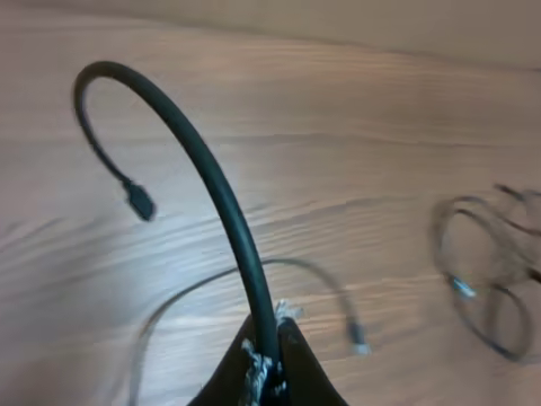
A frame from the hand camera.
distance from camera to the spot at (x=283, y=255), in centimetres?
Around 46.6 cm

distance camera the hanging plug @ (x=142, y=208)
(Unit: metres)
Around 0.406 m

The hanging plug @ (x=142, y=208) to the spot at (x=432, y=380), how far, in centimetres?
Around 45.7 cm

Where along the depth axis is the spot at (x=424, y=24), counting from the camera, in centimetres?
Around 57.4 cm

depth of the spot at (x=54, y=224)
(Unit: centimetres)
Around 37.9 cm

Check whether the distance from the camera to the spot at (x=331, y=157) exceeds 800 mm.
No

